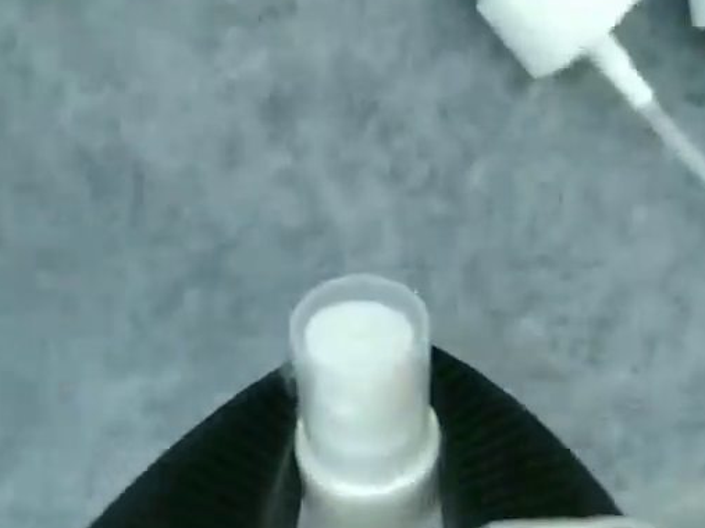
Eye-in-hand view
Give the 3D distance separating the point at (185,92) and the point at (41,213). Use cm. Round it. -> About 4 cm.
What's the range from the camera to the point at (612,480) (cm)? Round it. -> I'd estimate 17 cm.
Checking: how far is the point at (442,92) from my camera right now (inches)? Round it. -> Roughly 5 in from the viewpoint.
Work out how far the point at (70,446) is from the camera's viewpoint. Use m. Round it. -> The point at (70,446) sits about 0.16 m away.
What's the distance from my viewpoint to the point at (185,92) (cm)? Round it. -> Close to 12 cm.
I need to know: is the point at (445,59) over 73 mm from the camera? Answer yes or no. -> yes
